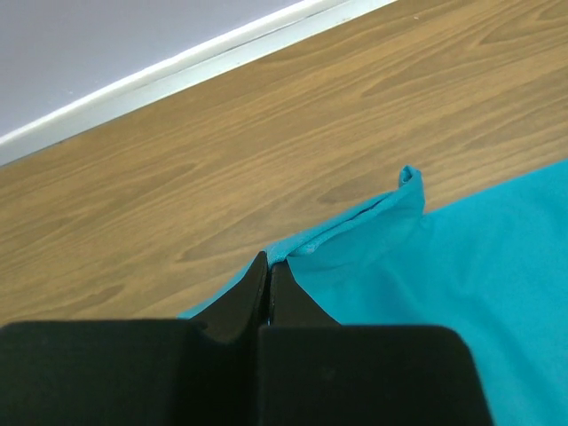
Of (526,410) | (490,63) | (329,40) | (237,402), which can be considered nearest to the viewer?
(237,402)

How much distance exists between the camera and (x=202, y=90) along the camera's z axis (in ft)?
1.00

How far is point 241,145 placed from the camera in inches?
11.28

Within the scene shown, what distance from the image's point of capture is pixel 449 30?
0.898 ft

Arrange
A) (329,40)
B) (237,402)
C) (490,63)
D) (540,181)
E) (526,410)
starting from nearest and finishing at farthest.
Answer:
(237,402) → (526,410) → (540,181) → (490,63) → (329,40)

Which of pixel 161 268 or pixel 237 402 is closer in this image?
pixel 237 402

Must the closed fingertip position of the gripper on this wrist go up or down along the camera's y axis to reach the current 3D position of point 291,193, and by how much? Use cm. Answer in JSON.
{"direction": "up", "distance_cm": 3.8}

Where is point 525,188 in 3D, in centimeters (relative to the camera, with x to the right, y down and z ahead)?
(16.6, -2.0, 23.8)

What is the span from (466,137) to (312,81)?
127 millimetres

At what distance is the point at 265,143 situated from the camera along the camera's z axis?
0.28m

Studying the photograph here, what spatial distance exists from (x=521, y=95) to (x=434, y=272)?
14.8 cm

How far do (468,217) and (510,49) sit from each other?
137 millimetres

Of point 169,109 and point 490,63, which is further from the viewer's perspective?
point 169,109

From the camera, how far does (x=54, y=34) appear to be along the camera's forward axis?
0.26 meters

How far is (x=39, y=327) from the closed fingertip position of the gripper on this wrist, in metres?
0.12

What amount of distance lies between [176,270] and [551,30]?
34.0 cm

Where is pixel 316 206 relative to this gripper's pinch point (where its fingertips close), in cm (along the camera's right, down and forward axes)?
(2.9, -2.7, 11.6)

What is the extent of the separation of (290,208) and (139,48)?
19.2 cm

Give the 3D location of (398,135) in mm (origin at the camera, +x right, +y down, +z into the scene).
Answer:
(85, -62, 264)

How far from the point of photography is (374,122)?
27.0 cm

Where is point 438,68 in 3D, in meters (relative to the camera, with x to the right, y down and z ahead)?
(0.119, -0.116, 0.269)

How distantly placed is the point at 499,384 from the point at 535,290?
0.211 feet

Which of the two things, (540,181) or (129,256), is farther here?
(129,256)

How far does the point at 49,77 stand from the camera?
0.30 metres

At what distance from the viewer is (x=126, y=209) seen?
29.5cm

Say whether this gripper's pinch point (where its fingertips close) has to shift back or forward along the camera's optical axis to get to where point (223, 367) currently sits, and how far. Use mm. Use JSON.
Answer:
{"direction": "back", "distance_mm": 102}

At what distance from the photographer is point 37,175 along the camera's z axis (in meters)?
0.32
